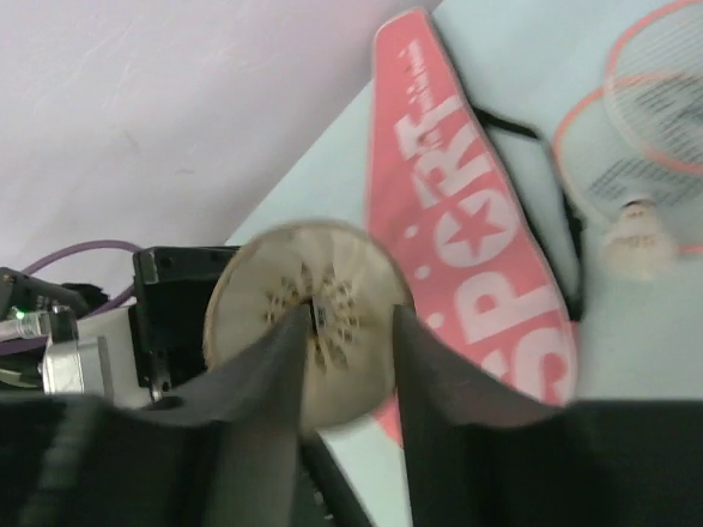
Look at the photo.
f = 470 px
Operator: Can you tell how far the spot at column 557, row 122 is from the camera, in mm?
Robot: 570 mm
Operator: is the shuttlecock @ column 337, row 271 nearer to camera compared to the spot at column 541, row 298
True or false?
Robot: True
Operator: Depth check: is the spot at column 238, row 170 in front of the spot at column 375, row 157 from the camera's point of view? True or false?
Robot: False
Operator: What's the additional depth of the spot at column 432, row 5 compared with the spot at column 412, row 201, in mm?
Robot: 214 mm
Operator: how about the spot at column 355, row 100, is it farther than 540 mm from the camera
True or false?
Robot: True
Operator: In three-dimensional space, how far apart are the shuttlecock @ column 337, row 271 and the spot at column 541, row 298, in mm?
Robot: 377 mm
